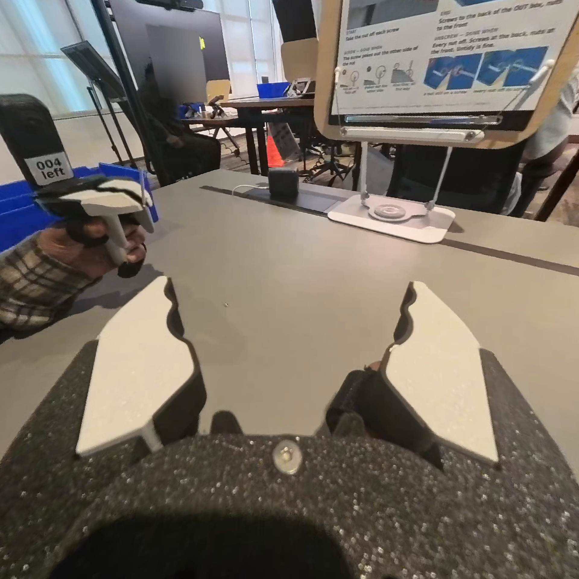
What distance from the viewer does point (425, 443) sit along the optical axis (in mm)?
58

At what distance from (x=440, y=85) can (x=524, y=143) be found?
26.55 inches

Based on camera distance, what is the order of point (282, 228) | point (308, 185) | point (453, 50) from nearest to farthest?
point (453, 50) < point (282, 228) < point (308, 185)

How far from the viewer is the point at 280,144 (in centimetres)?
275.4

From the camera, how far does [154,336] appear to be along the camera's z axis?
3.23 inches

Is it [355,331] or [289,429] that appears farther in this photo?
[355,331]

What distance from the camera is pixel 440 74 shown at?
0.339 m

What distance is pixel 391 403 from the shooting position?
0.219 feet

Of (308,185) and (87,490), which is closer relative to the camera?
(87,490)

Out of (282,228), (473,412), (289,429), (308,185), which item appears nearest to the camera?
(473,412)

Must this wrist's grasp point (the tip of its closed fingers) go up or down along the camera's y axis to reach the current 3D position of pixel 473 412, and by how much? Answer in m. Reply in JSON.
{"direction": "down", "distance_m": 0.041}

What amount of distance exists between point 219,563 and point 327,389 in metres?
0.210

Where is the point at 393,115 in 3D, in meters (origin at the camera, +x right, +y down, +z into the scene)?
(0.166, -0.276, 0.386)

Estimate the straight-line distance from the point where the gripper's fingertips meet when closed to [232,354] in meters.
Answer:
0.163

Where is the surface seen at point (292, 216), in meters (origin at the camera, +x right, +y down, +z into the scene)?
(0.006, -0.161, 0.541)

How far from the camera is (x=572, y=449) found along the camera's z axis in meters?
0.186

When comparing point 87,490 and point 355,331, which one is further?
point 355,331

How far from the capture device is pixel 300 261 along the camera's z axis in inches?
15.83

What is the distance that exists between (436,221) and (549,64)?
233mm

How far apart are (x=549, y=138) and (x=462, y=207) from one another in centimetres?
28.6

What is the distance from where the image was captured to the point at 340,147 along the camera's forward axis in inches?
113.10

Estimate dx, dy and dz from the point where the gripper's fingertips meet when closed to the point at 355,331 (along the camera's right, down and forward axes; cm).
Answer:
(7.8, 5.8, 14.2)

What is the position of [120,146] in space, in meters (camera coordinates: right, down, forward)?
(-2.926, -2.478, 4.197)

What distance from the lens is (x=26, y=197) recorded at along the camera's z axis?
505mm

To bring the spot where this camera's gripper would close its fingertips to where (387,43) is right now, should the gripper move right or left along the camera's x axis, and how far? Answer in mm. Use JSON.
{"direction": "right", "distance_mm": 144}

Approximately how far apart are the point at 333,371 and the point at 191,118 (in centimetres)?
301.7

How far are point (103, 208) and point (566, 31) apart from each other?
532 millimetres
